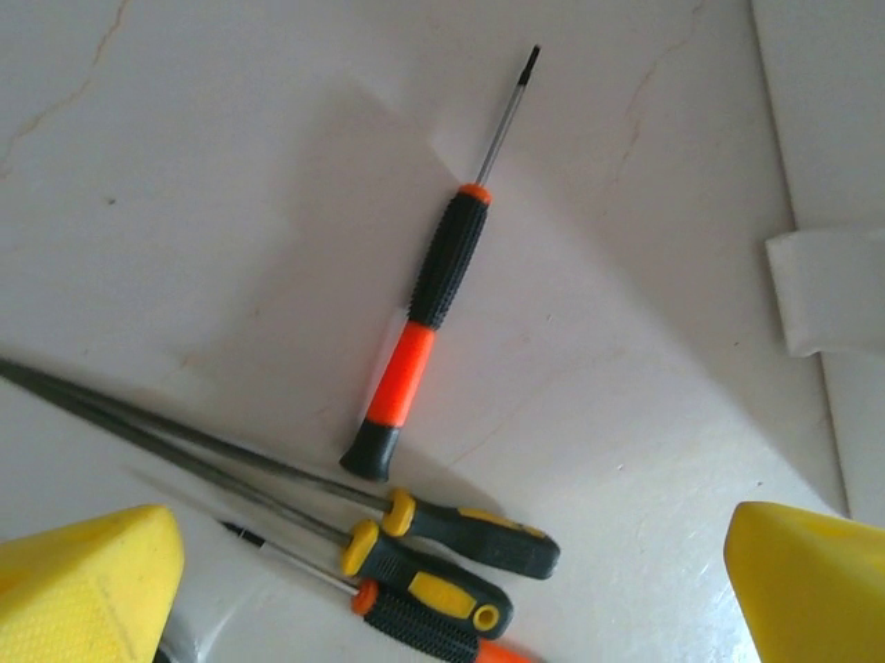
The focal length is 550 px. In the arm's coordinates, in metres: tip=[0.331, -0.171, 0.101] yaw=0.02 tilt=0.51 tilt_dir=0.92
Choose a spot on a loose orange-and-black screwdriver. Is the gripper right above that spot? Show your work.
Loose orange-and-black screwdriver: at (429, 297)
Spot straight below the gripper: (373, 437)
Gap right in the image ≈ 0.018 m
Gap up in the image ≈ 0.042 m
Image right, in the arm's axes = (cos(yaw), sin(yaw)) = (cos(0.02), sin(0.02)) = (1.000, 0.020)
Image up, in the arm's axes = (-sin(yaw), cos(yaw)) = (-0.020, 1.000)
Move = gap right × image right + gap up × image up = 0.018 × (1.000, 0.020) + 0.042 × (-0.020, 1.000) = (0.017, 0.042) m
Target = tip + move = (0.331, -0.171) + (0.017, 0.042) = (0.348, -0.129) m
Length of the move = √(0.017² + 0.042²) = 0.045 m
Lined up (within 0.02 m)? 0.045 ≥ 0.02, so no
